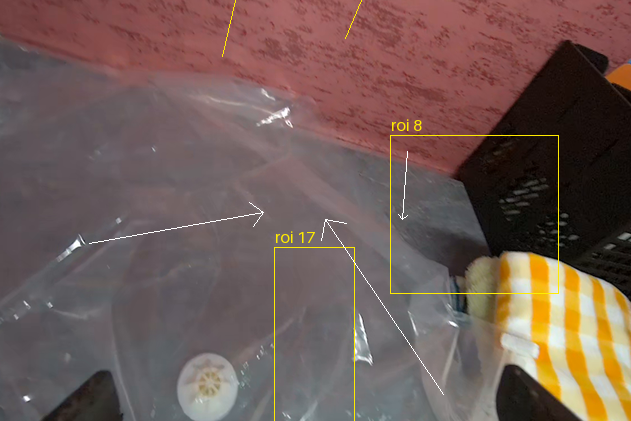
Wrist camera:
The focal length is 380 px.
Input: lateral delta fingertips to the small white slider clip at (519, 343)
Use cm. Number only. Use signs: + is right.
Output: +21.3
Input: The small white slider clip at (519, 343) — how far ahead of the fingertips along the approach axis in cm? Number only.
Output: 20.5
